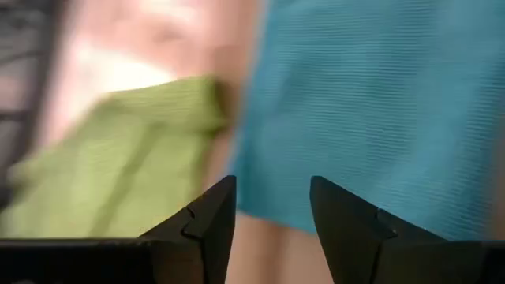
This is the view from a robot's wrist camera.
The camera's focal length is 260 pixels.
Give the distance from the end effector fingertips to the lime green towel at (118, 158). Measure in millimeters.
Approximately 215 mm.

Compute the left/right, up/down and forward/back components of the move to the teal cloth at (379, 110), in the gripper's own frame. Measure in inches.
Shift 2.4 in to the right, 0.9 in up and 1.9 in forward.

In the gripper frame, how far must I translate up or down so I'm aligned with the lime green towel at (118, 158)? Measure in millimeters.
Go 48 mm down.

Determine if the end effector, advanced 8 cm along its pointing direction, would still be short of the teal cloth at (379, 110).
No

